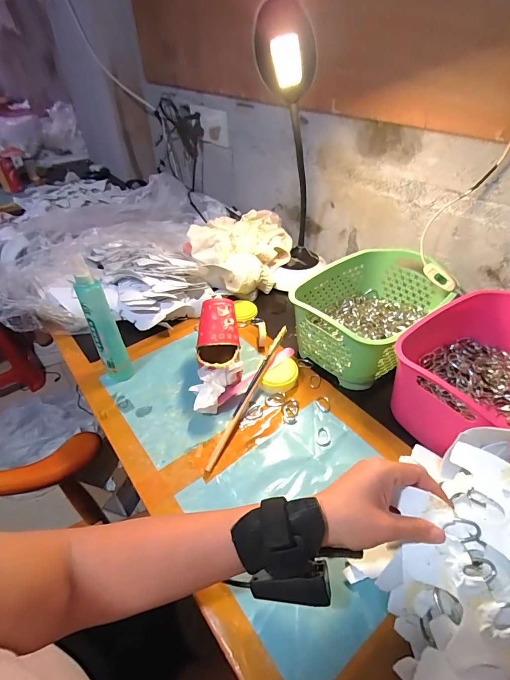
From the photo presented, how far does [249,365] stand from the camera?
0.635 metres

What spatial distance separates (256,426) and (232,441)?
4.3 cm

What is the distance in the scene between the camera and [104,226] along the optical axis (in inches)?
31.07

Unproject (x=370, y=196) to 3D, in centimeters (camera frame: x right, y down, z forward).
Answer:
(22.3, -27.7, 68.5)

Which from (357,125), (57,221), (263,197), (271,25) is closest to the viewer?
(271,25)

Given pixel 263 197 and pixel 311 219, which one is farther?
pixel 263 197

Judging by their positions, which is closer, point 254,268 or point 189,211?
point 254,268

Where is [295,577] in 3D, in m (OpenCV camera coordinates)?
(0.037, 0.216, 0.322)

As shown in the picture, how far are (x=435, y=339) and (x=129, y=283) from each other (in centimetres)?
56.7

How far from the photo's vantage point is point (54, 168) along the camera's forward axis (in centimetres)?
137.0

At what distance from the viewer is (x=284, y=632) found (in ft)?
1.128

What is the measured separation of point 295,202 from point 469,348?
50.5 centimetres

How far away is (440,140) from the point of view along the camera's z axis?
52.8 centimetres

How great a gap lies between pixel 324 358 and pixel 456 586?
333 millimetres

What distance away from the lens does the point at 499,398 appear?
534 millimetres

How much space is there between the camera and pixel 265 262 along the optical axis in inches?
31.09

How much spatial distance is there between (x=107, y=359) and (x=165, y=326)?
0.150 meters

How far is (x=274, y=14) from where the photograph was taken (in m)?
0.301

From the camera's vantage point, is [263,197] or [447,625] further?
[263,197]

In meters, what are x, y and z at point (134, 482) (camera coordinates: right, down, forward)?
(-0.156, 0.183, 0.458)

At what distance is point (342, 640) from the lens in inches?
13.34

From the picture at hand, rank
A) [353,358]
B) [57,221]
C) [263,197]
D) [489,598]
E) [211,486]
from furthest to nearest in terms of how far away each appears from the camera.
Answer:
[263,197] > [57,221] > [353,358] > [211,486] > [489,598]

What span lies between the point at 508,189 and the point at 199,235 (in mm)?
525
